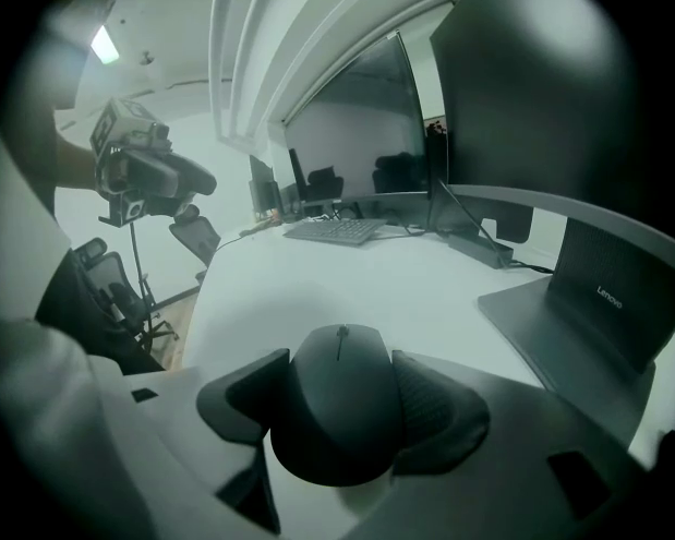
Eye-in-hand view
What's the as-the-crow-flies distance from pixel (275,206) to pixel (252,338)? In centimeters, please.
112.5 cm

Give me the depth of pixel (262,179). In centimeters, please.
90.1 cm

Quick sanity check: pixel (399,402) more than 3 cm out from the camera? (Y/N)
Y

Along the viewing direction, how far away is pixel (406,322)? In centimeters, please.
16.7 cm

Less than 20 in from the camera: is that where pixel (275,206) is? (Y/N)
N

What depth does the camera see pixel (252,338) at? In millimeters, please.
177 mm

